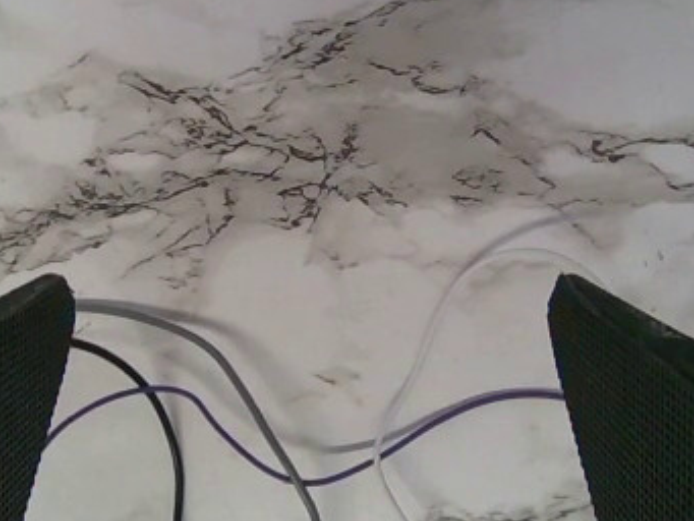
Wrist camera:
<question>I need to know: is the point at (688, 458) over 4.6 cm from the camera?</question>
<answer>yes</answer>
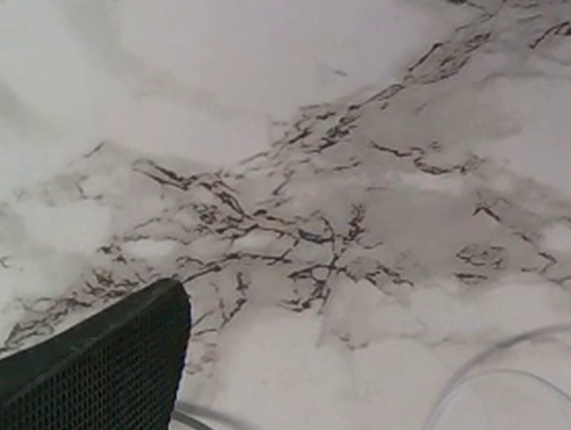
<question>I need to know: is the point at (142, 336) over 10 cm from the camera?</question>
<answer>yes</answer>
